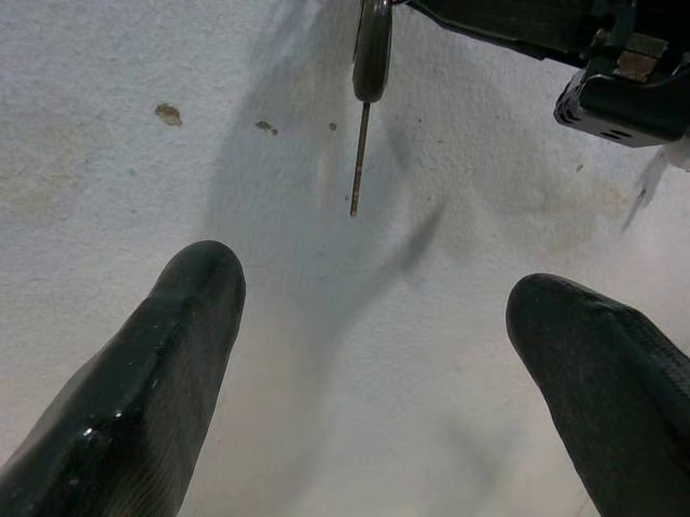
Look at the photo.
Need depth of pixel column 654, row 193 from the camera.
About 28.2 centimeters.
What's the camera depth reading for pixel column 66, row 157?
About 15.8 centimeters.
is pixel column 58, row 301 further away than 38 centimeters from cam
No.
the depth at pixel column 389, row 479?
About 35.9 centimeters.
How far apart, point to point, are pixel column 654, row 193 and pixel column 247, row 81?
About 26.5 centimeters.
